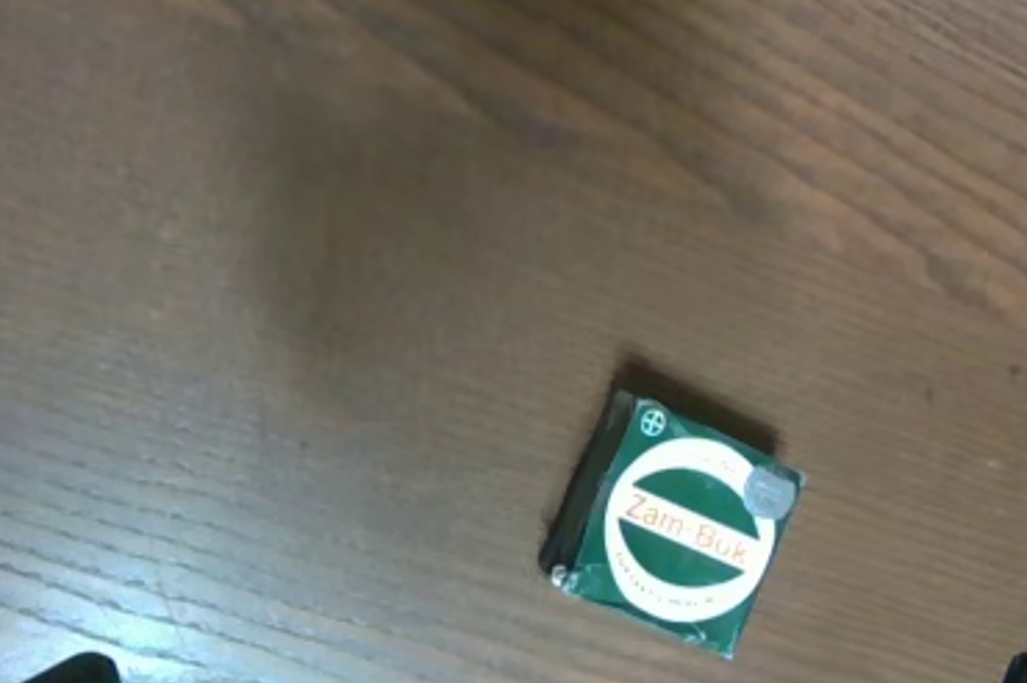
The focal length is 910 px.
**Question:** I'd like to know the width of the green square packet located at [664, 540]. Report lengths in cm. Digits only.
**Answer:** 6.6

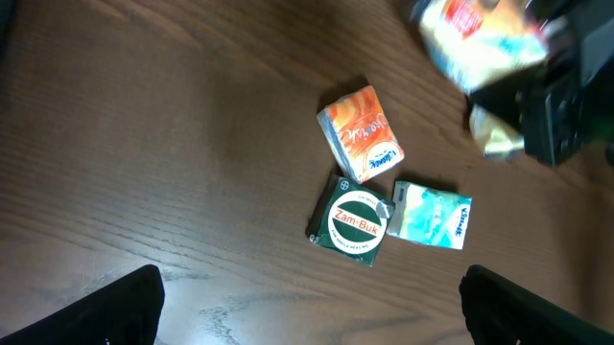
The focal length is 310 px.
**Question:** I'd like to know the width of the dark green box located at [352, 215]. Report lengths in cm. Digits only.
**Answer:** 6.6

